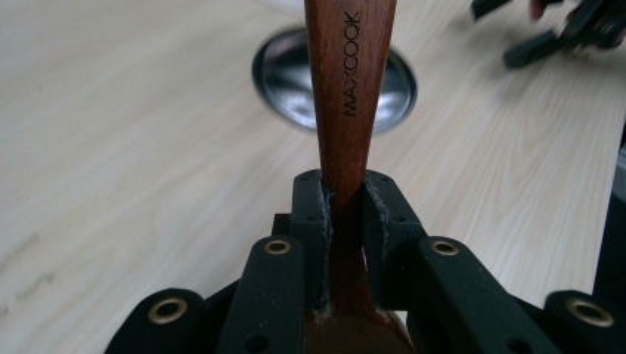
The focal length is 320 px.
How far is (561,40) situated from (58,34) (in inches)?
16.93

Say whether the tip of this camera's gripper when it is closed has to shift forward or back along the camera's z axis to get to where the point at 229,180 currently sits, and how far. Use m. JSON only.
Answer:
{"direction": "forward", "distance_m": 0.103}

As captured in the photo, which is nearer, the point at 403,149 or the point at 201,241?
the point at 201,241

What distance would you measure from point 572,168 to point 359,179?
0.262 m

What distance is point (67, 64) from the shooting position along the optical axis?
0.255 meters

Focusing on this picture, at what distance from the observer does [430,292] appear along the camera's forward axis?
0.065 m

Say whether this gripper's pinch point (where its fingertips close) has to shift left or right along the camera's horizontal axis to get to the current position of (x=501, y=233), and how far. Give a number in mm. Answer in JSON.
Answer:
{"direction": "right", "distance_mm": 122}

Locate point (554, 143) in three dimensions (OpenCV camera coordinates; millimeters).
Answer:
(210, -29, 277)

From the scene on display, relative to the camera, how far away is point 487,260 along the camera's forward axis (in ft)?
0.690

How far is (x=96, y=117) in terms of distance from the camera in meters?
0.229

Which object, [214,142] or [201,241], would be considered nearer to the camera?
[201,241]

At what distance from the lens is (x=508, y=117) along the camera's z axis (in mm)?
287

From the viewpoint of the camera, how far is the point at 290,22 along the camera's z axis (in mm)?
322

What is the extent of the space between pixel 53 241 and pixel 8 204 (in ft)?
0.130

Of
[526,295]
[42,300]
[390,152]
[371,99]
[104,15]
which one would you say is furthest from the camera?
[104,15]

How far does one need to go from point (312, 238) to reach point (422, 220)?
0.161 metres

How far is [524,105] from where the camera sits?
11.76 inches

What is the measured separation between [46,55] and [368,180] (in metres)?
0.301

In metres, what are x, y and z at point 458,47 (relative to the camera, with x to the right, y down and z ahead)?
(0.153, -0.136, 0.335)

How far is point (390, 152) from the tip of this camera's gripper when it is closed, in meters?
0.146

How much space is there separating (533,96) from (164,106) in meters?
0.333

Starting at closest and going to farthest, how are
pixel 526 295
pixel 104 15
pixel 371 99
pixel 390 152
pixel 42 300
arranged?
pixel 371 99 → pixel 42 300 → pixel 526 295 → pixel 390 152 → pixel 104 15

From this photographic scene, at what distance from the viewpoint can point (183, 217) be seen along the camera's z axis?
0.199 meters

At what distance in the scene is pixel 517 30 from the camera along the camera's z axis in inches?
14.50

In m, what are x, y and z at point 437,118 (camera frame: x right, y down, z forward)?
(0.107, -0.050, 0.275)

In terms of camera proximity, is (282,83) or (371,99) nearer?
(371,99)

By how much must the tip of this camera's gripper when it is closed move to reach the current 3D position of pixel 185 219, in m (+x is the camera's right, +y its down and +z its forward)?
(-0.089, 0.018, 0.084)
